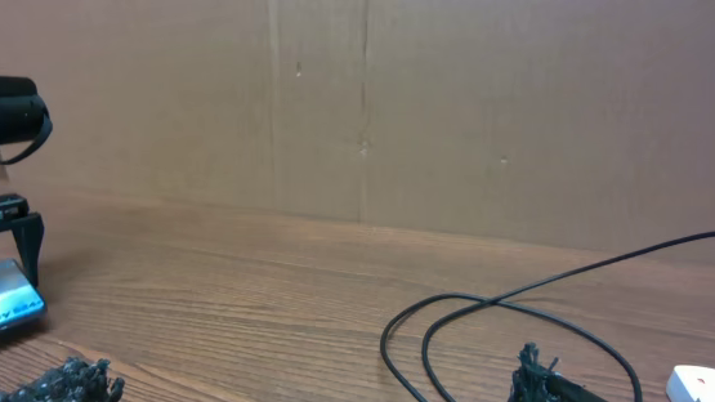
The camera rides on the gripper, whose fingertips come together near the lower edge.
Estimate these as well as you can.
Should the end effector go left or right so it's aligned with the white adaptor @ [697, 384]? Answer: right
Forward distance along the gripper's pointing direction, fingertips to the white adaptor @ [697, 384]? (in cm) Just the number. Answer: 16
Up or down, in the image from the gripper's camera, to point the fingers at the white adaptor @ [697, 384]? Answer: down
